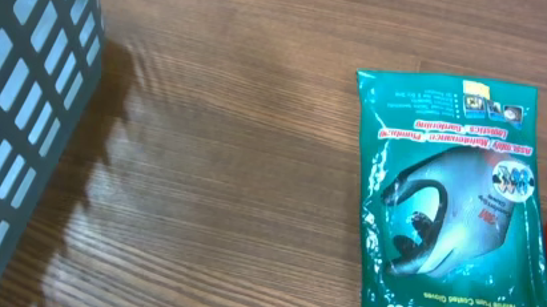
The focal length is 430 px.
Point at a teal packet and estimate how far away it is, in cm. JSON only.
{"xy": [451, 223], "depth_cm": 29.8}
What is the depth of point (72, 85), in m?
0.283
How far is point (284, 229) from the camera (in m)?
0.313
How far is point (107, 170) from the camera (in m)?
0.326
